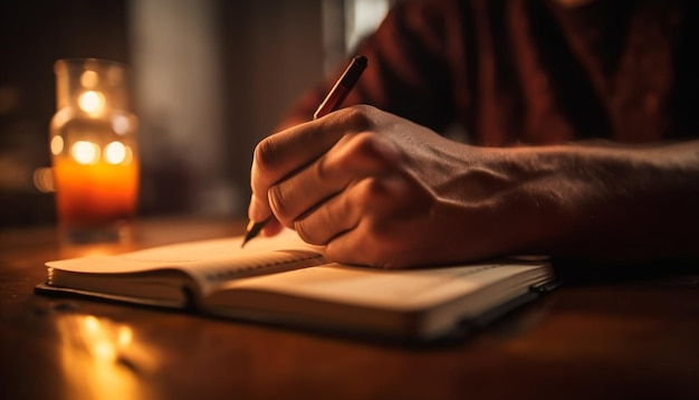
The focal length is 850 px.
### Estimate, in the real 3D scene, the distance from the glass candle holder at column 94, row 152 to the book at column 304, row 288. Measure in mm. A rough figure will do. Don't use digits.
four hundred twenty-two millimetres

### Width of the glass candle holder please. Measure in mm. A rough figure will do. Don't use digits.
seventy-three millimetres

### How long is the glass candle holder, as best you can tell in mm? A rough figure will do. Don't use digits.
one hundred fifty-five millimetres

